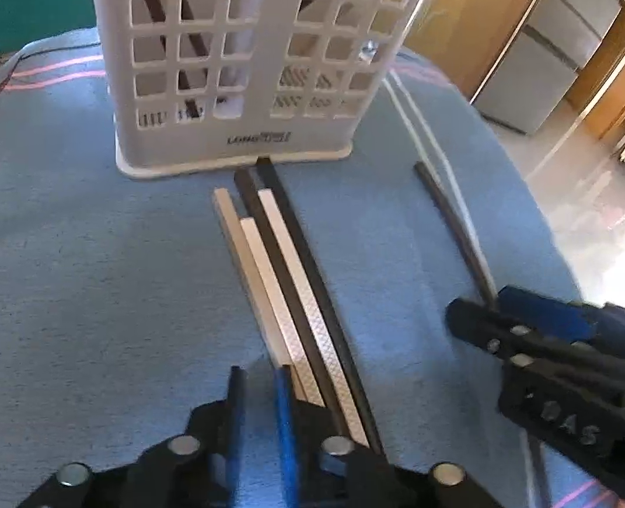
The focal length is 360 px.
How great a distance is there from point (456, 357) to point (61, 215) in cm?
19.7

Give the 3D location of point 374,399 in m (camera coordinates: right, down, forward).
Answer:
(0.027, 0.058, 0.136)

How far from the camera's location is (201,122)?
15.4cm

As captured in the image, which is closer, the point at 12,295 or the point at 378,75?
the point at 12,295

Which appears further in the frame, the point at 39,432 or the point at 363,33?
the point at 363,33

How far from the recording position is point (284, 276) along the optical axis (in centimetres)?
15.4

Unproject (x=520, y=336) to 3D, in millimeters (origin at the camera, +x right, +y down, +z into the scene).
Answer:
(78, 28, 115)

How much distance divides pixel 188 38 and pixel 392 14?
0.285 ft

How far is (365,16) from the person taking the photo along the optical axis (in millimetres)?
128

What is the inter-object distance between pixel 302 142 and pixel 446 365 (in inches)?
5.33

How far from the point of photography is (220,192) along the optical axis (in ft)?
0.554

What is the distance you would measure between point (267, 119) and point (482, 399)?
0.171 metres

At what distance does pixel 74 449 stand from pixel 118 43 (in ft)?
0.486

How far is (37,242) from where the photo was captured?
4.85 inches

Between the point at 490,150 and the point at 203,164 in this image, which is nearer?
the point at 203,164

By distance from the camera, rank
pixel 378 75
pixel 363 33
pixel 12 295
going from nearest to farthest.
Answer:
1. pixel 12 295
2. pixel 363 33
3. pixel 378 75

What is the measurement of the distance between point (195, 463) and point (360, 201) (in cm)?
15.5

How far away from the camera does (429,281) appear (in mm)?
177

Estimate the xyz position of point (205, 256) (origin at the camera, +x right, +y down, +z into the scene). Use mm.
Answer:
(-45, 1, 149)

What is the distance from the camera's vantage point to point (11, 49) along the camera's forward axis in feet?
2.397

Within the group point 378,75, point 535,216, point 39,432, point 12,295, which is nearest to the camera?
point 39,432

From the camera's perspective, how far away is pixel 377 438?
12.7 cm

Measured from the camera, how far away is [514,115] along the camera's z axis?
1.388 m
